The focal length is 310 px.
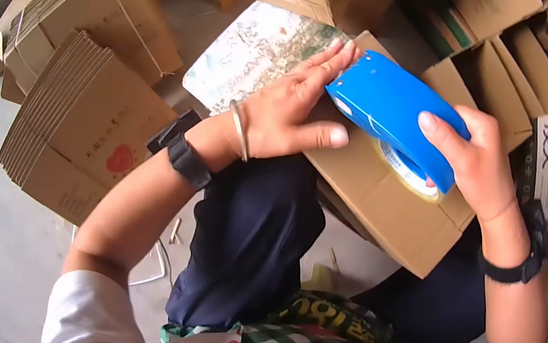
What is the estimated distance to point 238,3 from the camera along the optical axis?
778mm

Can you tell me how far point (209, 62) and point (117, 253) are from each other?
0.42 meters

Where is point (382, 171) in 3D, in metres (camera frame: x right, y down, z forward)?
(0.119, 0.001, 0.323)

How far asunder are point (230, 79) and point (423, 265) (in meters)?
0.47

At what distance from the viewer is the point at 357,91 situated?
0.839 ft

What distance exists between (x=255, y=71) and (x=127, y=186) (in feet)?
1.25

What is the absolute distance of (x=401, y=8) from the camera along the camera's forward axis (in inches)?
29.35

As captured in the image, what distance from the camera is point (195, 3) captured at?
76.4 centimetres

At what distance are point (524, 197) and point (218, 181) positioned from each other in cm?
73.6

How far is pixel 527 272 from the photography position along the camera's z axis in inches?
7.74

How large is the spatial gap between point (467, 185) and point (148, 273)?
2.596 ft

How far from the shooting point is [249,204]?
0.32 metres

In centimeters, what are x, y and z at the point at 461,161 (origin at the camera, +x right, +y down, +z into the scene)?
(14.9, -0.6, 21.2)

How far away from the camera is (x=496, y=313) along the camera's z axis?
0.24m

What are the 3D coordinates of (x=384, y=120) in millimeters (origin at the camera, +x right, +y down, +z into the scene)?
(94, -44, 247)

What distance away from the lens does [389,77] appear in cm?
25.0

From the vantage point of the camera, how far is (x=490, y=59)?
56.4cm

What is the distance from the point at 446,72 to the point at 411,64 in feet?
0.79
